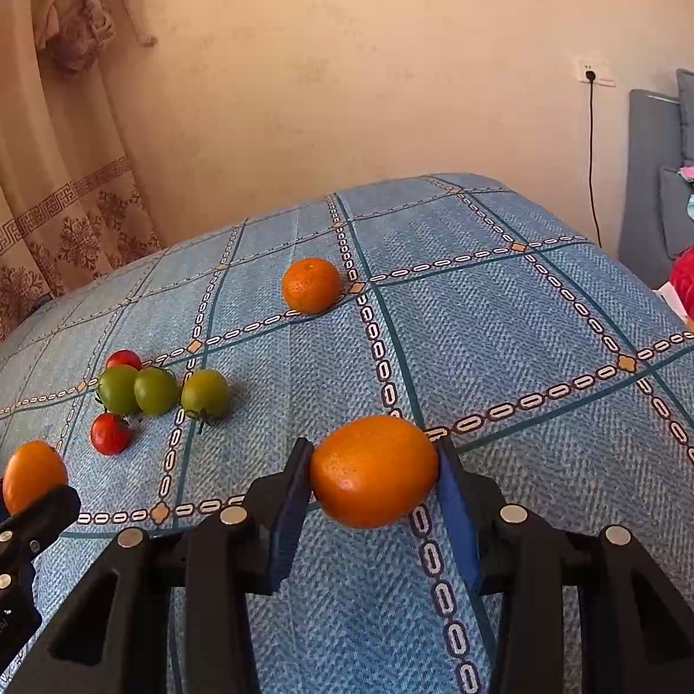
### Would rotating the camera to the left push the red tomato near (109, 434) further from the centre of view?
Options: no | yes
no

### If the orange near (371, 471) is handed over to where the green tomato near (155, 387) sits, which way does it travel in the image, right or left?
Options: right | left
left

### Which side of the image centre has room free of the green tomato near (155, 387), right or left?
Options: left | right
right

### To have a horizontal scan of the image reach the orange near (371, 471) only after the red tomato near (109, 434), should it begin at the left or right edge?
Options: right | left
left

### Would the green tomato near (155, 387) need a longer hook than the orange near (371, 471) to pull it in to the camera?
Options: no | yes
yes

